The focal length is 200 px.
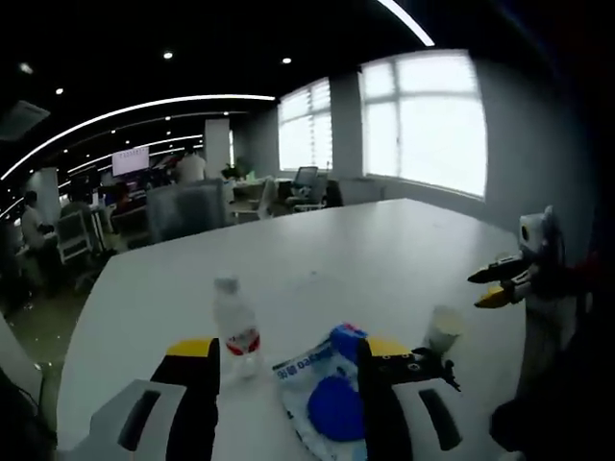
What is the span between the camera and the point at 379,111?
2.13 meters

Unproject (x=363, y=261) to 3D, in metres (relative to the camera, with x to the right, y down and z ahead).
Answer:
(0.174, 0.056, 0.551)

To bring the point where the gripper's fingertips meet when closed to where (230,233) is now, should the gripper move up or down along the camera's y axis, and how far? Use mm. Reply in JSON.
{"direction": "up", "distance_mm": 84}

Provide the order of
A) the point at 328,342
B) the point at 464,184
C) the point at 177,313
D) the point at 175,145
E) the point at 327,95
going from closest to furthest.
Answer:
the point at 328,342 < the point at 177,313 < the point at 464,184 < the point at 327,95 < the point at 175,145

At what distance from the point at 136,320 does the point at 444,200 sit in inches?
94.98

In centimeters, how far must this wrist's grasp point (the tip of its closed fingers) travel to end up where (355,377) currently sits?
20.9

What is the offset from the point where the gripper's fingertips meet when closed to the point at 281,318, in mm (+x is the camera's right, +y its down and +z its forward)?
(-37, 100, 256)

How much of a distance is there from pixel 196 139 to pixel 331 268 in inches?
234.65

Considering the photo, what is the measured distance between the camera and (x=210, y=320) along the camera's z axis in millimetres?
375

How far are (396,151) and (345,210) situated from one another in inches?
68.87

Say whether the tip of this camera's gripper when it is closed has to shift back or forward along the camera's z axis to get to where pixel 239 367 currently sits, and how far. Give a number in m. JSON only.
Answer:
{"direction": "forward", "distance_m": 0.126}

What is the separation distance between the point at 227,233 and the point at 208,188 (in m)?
0.34

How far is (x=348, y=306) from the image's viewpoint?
39.5 centimetres

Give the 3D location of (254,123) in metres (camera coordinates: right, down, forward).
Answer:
(-1.307, -3.281, 4.887)

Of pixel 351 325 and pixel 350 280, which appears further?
pixel 350 280

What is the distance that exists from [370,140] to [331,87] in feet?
3.89

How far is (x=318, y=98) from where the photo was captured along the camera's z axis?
293.2 centimetres

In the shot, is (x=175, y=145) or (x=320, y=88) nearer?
(x=320, y=88)

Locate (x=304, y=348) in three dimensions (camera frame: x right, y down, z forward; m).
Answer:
(0.005, 0.178, 0.310)

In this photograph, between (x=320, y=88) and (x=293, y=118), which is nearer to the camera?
(x=320, y=88)

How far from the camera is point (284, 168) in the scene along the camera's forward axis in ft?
14.02

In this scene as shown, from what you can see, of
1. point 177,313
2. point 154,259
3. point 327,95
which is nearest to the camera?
point 177,313

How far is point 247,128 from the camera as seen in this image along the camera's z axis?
16.631 feet

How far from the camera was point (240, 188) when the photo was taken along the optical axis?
3.02m

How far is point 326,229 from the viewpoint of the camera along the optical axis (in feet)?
2.61

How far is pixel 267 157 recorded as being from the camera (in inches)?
186.53

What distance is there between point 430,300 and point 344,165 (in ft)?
9.23
